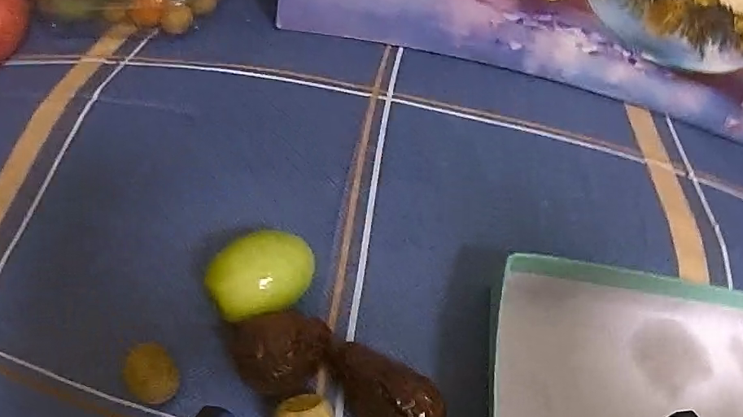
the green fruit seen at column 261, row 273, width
That'd be about 0.035 m.
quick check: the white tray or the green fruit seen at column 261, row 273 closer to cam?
The green fruit, by the look of it.
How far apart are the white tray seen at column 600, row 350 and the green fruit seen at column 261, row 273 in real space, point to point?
That's roughly 0.173 m.
